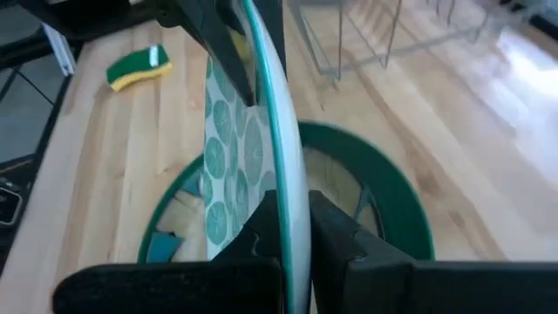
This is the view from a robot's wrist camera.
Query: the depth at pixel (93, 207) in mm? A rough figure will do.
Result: The range from the camera to pixel (93, 207) is 348 mm.
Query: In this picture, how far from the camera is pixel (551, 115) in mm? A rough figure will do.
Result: Pixel (551, 115) lies at roughly 289 mm from the camera.
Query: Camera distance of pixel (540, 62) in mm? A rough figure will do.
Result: From the viewpoint of this photo, pixel (540, 62) is 328 mm away.
